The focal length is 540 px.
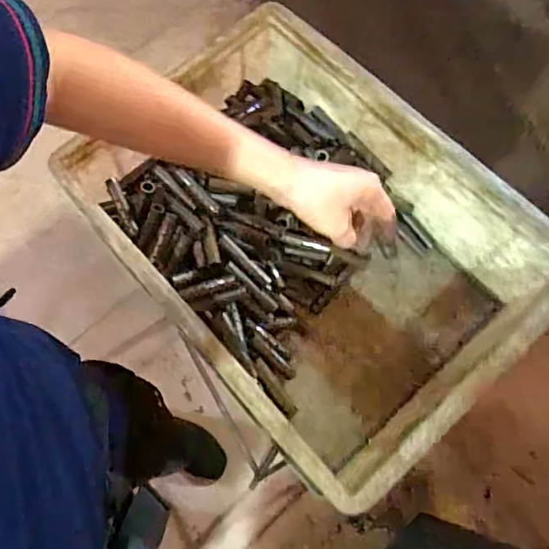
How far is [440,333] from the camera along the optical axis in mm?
699

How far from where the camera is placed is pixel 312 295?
2.278ft

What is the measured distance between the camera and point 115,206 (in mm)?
649

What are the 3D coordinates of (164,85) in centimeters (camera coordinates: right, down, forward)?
(-8.2, -14.0, 38.5)

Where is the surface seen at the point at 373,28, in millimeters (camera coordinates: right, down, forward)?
(327, -813, 1759)

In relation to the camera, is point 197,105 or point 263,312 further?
point 263,312

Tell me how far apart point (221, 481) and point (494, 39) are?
1.348 m

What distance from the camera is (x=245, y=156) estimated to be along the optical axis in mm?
425

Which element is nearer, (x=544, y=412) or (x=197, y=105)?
(x=197, y=105)

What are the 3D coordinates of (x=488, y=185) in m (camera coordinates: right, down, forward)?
(0.221, -0.094, 0.583)

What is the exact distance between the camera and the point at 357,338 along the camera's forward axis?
699mm

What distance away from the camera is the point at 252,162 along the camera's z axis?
1.407ft

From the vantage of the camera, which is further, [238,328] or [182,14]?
[182,14]

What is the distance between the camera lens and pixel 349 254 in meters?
0.701

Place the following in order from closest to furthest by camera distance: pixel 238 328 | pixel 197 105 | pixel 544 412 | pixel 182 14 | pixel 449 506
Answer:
pixel 197 105, pixel 238 328, pixel 449 506, pixel 544 412, pixel 182 14

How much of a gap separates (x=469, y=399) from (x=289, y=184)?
24.7 cm

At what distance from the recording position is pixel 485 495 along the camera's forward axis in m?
1.233

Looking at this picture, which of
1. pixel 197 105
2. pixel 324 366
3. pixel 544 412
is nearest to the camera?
pixel 197 105

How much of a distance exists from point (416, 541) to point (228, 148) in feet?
3.437

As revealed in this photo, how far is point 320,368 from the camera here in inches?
27.03

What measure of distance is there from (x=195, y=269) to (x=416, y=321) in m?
0.287

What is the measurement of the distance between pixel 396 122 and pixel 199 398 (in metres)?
0.875

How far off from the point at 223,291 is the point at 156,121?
0.265 meters
